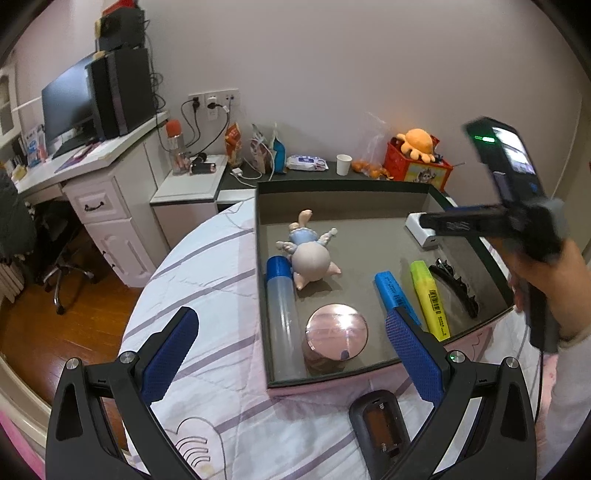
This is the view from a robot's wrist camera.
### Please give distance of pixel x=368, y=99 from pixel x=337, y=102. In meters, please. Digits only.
0.16

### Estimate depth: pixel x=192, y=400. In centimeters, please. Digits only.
15

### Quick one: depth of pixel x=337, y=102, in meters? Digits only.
0.93

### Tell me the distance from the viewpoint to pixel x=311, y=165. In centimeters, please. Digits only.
105

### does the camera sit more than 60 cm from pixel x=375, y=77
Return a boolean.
true

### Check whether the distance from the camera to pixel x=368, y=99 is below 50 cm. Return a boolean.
false

